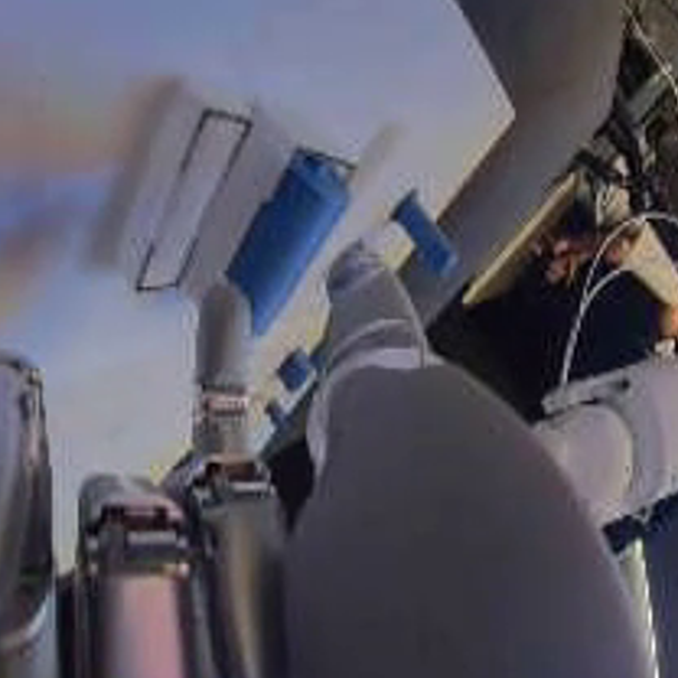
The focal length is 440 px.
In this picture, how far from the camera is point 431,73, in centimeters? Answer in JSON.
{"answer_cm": 19.4}

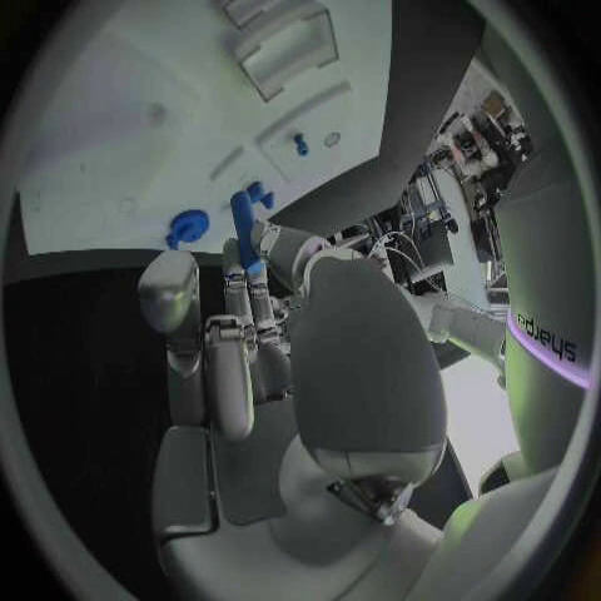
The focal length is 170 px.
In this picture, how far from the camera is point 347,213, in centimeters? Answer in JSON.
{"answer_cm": 48.5}

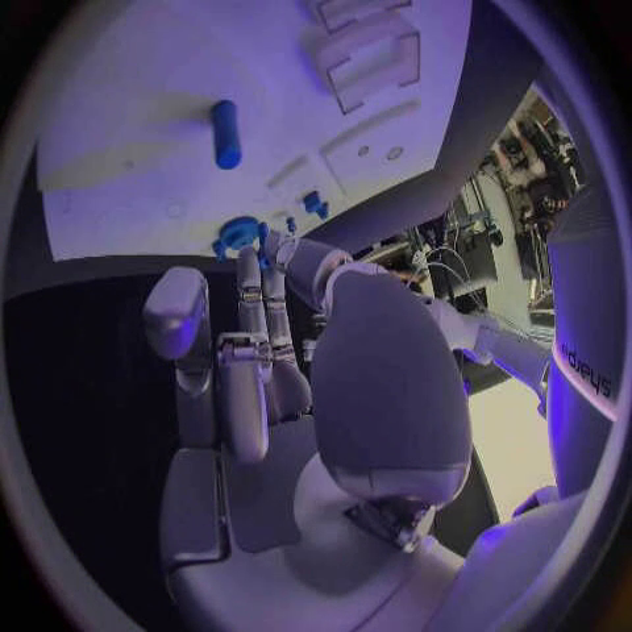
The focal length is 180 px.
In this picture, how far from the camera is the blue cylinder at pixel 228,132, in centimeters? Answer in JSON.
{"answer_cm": 7.2}

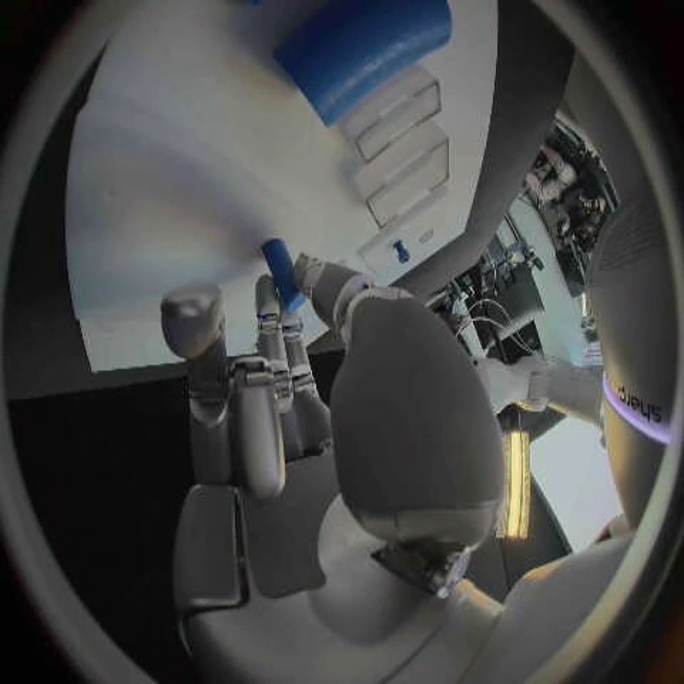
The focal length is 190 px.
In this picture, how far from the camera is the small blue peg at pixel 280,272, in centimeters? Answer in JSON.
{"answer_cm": 11.1}

